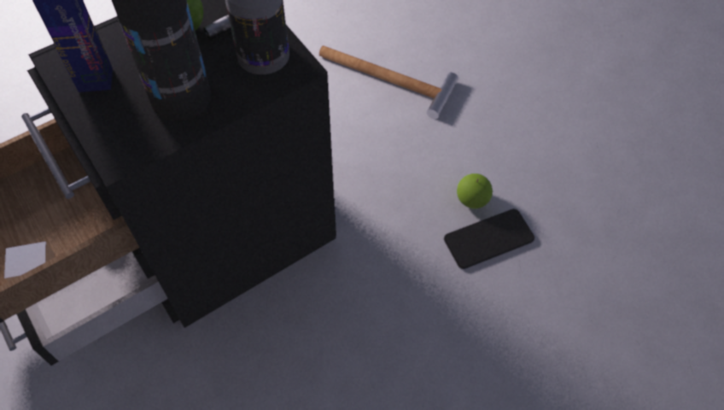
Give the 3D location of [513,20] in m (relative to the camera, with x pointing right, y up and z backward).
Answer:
(0.339, 0.413, -1.591)

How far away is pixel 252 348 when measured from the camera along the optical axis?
1.189 m

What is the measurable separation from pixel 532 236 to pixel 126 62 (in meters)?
0.756

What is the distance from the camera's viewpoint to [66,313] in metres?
1.114

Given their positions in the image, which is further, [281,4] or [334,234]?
[334,234]

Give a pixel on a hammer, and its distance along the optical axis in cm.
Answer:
[398, 79], 146.9 cm

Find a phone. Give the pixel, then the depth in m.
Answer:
(488,238), 1.290 m

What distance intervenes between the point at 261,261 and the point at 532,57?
755mm

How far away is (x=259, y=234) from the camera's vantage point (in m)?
1.124

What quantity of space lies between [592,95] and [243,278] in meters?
0.813

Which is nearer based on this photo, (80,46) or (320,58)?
(80,46)

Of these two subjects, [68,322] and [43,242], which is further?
[68,322]

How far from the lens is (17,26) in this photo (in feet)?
5.157

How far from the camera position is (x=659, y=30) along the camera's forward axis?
1577mm

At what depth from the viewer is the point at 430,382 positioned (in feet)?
3.805

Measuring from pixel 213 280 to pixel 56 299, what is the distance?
9.68 inches

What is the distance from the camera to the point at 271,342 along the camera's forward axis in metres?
1.194

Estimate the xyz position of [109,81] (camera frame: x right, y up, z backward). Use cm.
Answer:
(-32.1, 15.7, -90.5)

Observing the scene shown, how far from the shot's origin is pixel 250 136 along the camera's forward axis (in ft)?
3.026
